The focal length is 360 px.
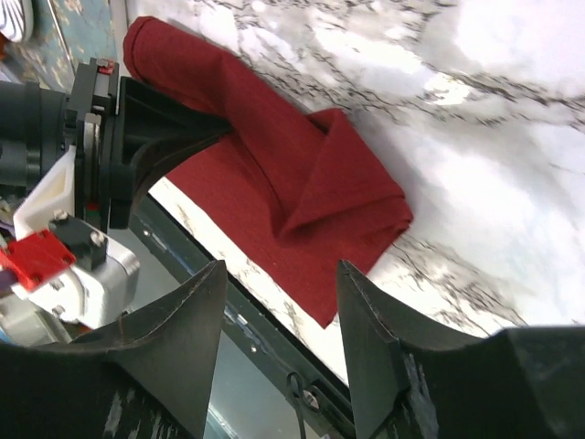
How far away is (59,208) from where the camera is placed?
159mm

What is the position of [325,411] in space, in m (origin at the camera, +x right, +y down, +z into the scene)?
(0.036, 0.220, 0.414)

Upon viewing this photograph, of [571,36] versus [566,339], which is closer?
[566,339]

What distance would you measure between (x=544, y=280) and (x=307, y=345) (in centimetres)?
25.2

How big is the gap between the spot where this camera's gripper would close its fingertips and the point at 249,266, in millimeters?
242

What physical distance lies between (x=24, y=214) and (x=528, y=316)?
0.827 ft

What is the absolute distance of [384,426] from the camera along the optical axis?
7.6 centimetres

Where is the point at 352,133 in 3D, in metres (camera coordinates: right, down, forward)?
(0.031, -0.048, 0.195)

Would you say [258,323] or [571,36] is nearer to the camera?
[571,36]

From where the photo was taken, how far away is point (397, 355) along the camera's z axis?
6.5cm

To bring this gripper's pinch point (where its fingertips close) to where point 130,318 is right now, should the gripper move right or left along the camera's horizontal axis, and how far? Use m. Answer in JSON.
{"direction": "left", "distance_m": 0.035}

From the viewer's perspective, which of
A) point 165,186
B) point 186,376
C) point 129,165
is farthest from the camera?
point 165,186

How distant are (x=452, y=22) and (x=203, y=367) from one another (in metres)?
0.171

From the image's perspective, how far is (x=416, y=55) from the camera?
17.2cm

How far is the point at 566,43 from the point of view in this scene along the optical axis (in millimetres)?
134

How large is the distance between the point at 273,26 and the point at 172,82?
9.9 cm

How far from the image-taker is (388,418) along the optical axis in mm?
72

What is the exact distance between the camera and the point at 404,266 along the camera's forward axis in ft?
0.786

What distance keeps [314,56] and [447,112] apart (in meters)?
0.084

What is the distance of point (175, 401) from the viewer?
0.088 metres

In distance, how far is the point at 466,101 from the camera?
0.166 m

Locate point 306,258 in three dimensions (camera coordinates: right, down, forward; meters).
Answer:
(0.010, 0.030, 0.294)

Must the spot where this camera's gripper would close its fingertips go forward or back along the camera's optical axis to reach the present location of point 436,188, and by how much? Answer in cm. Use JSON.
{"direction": "forward", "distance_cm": 4.8}

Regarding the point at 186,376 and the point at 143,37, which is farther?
the point at 143,37

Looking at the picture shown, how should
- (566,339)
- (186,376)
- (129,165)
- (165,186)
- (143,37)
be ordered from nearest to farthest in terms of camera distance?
(566,339)
(186,376)
(129,165)
(143,37)
(165,186)

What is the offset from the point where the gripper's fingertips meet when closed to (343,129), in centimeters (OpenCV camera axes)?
(3.2, -6.9, 4.5)

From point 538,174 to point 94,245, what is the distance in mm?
198
